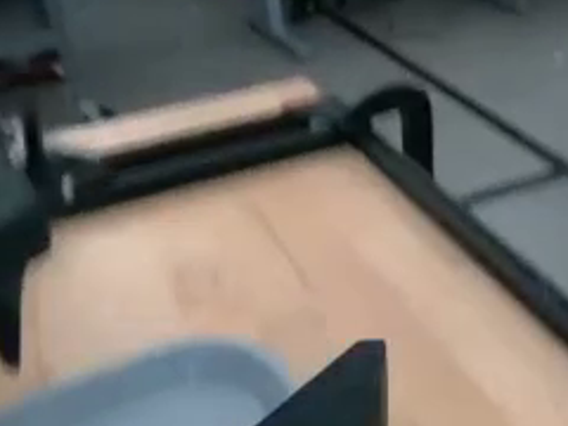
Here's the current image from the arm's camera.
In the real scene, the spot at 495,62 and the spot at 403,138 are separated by 2.622m, point to point.
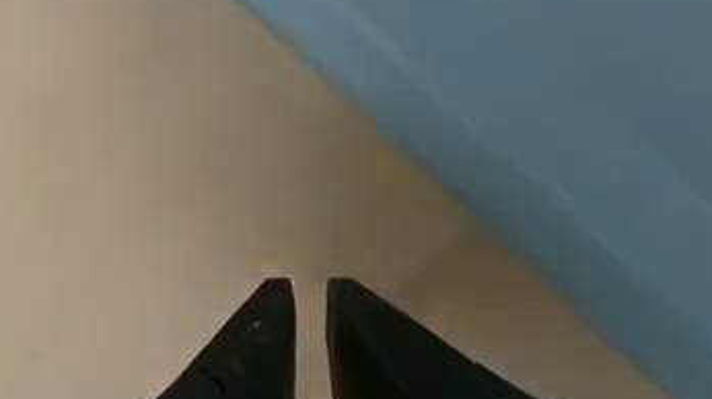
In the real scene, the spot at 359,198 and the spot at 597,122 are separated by 0.039m, point to point.
